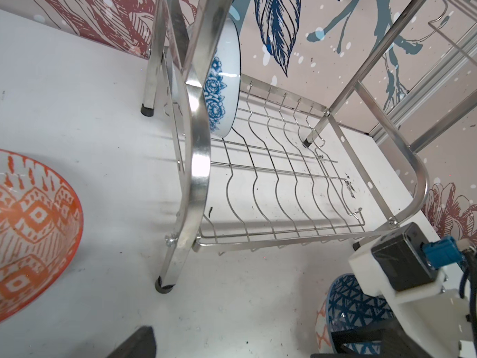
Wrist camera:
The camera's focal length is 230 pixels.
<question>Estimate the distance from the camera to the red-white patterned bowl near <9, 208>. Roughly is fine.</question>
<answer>around 18 cm</answer>
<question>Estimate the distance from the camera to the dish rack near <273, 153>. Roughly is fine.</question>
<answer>around 43 cm</answer>
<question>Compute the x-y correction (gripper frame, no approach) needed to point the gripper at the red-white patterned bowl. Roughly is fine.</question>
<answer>left by 19 cm / up by 1 cm</answer>
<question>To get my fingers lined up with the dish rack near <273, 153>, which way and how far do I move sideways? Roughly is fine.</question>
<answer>right by 2 cm</answer>
